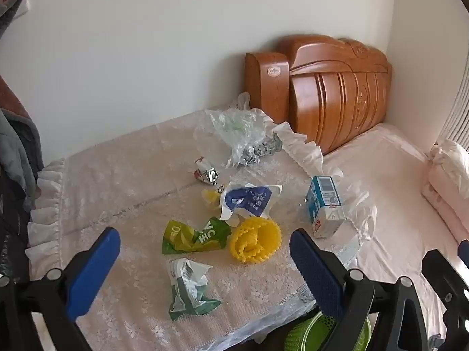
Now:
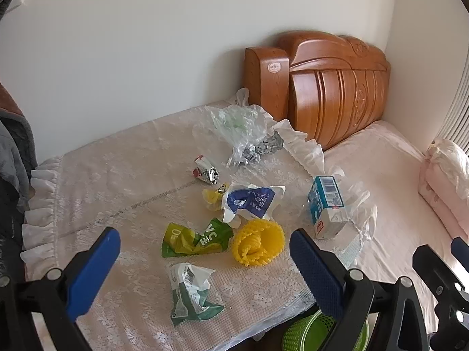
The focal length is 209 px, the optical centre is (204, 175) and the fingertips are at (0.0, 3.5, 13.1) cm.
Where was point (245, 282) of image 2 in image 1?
[243, 278]
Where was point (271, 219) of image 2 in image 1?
[269, 217]
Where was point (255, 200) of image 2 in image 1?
[252, 199]
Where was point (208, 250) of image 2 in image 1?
[207, 247]
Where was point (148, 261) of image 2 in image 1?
[148, 257]
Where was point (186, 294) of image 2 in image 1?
[184, 288]
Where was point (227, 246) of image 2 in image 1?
[226, 243]
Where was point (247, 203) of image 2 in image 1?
[244, 202]
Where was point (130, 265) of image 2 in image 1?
[130, 261]
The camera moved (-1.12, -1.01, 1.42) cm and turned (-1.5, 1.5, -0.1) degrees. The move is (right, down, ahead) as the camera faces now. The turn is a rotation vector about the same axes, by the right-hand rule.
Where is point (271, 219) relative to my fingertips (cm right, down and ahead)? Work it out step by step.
Match in image 1: (269, 217)
Lens distortion: small
With the camera's turn undone = (269, 217) rotated by (1.5, -1.5, 0.1) degrees = (263, 211)
Parallax in x = 263 - 271 = -8 px, too small to triangulate
Depth ~ 35.4 cm
Right of the camera ~ 12.1 cm
Down from the camera ~ 7.9 cm
From the fingertips = (right, down, depth) - fingertips = (12.1, 7.9, 35.4) - (0.0, 3.5, 13.1) = (12.1, 4.4, 22.3) cm
If I closed now, would that point be between the fingertips? no
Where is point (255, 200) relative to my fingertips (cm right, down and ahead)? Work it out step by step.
Match in image 1: (252, 199)
Lens distortion: small
With the camera's turn undone = (252, 199) rotated by (1.5, -1.5, 0.1) degrees = (246, 193)
Parallax in x = 246 - 255 = -9 px, too small to triangulate
Depth ~ 34.0 cm
Right of the camera ~ 8.5 cm
Down from the camera ~ 4.3 cm
From the fingertips = (right, down, depth) - fingertips = (8.5, 4.3, 34.0) - (0.0, 3.5, 13.1) = (8.5, 0.8, 20.9) cm
If I closed now, would that point be between the fingertips? no
